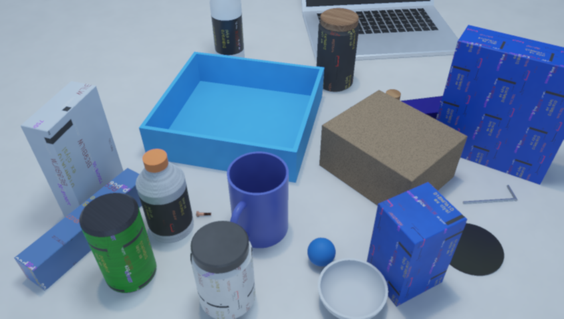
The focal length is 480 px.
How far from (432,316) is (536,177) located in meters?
0.308

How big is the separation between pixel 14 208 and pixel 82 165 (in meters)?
0.157

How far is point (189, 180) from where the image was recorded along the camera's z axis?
749 mm

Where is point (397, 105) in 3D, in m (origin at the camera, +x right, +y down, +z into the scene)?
(0.182, -0.085, 0.750)

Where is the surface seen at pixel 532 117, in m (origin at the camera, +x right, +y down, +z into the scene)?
(0.358, -0.059, 0.680)

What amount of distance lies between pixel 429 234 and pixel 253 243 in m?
0.243

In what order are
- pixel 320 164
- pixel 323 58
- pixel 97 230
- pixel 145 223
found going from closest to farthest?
pixel 97 230 → pixel 145 223 → pixel 320 164 → pixel 323 58

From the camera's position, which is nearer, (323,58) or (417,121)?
(417,121)

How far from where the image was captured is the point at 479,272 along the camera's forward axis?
0.618 metres

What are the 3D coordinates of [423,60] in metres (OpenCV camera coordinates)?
(0.301, -0.211, 1.009)

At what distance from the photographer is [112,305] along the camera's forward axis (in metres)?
0.590

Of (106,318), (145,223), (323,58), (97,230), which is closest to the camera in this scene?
(97,230)

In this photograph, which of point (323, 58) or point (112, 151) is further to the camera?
point (323, 58)

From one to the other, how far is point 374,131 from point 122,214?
372mm

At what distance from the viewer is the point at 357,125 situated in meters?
0.712

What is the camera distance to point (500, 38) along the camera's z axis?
67.2cm

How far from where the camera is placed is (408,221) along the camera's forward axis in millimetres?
523

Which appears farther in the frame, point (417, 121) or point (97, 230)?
point (417, 121)

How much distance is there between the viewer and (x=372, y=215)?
69.5 cm

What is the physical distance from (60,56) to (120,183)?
49.7cm

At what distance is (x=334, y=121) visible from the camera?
2.361 feet

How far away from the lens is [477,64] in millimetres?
675

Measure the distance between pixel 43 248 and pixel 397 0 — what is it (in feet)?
3.135
